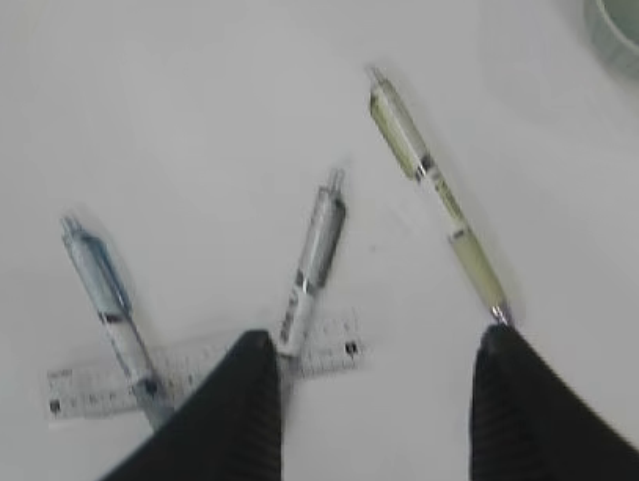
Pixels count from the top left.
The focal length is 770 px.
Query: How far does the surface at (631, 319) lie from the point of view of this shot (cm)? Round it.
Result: 35 cm
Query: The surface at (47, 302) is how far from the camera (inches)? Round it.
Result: 16 in
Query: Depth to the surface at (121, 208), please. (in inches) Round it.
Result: 16 in
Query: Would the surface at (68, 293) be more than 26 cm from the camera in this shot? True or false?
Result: true
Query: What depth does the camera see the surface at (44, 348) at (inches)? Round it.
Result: 16 in
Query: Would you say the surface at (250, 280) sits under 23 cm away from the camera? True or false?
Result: false
